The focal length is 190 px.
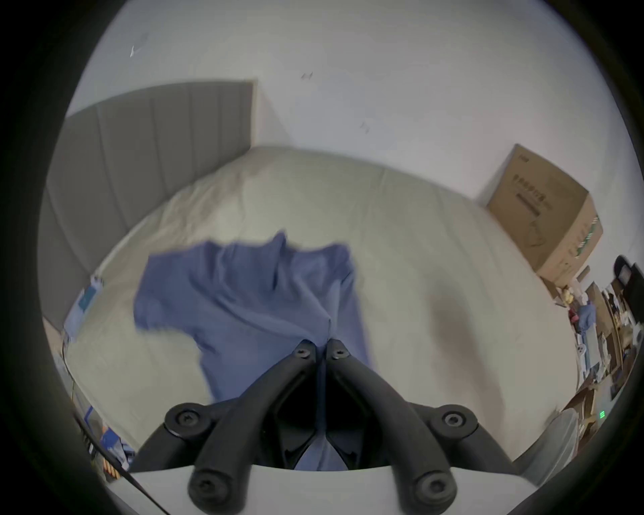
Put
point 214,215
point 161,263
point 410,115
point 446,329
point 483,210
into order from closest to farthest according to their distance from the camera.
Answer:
1. point 161,263
2. point 446,329
3. point 214,215
4. point 410,115
5. point 483,210

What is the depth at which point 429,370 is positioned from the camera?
222 millimetres

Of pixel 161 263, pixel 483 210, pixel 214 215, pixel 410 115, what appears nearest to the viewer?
pixel 161 263

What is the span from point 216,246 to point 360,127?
2.963 feet

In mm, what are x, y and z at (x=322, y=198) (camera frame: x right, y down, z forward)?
(0, -156, 487)

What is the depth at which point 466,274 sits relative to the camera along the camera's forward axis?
38.2 cm

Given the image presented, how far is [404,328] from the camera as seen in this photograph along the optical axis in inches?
10.55

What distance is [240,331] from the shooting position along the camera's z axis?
8.58 inches

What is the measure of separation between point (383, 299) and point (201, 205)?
0.459m

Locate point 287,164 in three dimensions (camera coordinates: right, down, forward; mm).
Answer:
(-126, -344, 636)

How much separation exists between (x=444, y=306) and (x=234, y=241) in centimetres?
41.7

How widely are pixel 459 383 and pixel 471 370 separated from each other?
4.0 centimetres

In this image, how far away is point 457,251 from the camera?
17.31 inches

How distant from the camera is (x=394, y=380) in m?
0.210

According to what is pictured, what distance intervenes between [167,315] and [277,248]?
20.4cm

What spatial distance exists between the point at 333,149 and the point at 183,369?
106.4 centimetres

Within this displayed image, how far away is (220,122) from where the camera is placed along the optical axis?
0.546 m

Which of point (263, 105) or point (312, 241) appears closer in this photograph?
point (312, 241)

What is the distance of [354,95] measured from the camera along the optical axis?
0.691 meters

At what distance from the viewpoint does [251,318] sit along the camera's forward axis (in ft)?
0.754

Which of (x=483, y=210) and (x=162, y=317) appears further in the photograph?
(x=483, y=210)

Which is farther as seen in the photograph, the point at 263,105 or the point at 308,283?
the point at 263,105

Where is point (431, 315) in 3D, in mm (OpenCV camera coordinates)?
(191, 101, 289)
